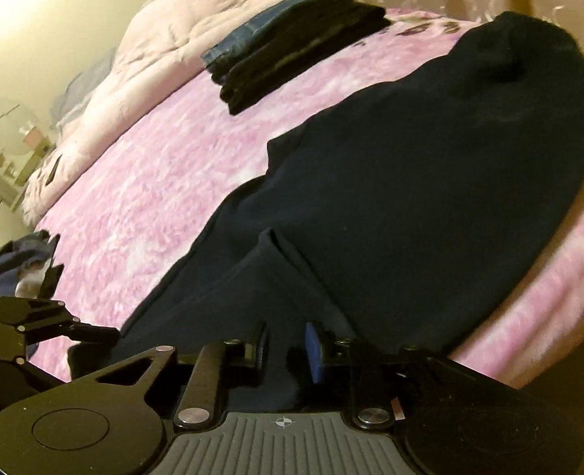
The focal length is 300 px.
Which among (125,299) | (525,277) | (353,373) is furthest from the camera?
(125,299)

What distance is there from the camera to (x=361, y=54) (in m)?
0.41

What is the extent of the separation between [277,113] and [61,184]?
106.3 cm

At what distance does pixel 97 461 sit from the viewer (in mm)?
34

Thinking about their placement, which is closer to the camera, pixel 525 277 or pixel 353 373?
pixel 353 373

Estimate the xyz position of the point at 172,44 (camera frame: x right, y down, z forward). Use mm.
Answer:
(-468, -786, 997)

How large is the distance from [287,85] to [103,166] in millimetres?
681

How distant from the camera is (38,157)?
164.1 centimetres

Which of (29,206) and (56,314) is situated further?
(29,206)

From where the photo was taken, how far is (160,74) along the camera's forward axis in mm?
883

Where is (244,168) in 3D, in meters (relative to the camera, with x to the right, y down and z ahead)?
(-0.059, -0.087, 0.378)

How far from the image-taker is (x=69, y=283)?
18.92 inches

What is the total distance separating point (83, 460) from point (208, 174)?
0.41 metres

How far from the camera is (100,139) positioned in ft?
3.06

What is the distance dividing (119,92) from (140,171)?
631 millimetres

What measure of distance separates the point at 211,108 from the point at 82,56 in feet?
5.70

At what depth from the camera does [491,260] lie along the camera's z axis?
142 mm

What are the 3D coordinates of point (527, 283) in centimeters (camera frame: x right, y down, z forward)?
(14.5, 2.5, 14.7)

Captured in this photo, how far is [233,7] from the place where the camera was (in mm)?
1000

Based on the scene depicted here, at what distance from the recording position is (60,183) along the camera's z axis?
97.5 cm

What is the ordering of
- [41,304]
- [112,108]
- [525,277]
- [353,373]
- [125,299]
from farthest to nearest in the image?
[112,108] → [125,299] → [41,304] → [525,277] → [353,373]

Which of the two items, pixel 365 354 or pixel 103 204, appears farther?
pixel 103 204

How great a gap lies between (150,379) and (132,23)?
165.5cm
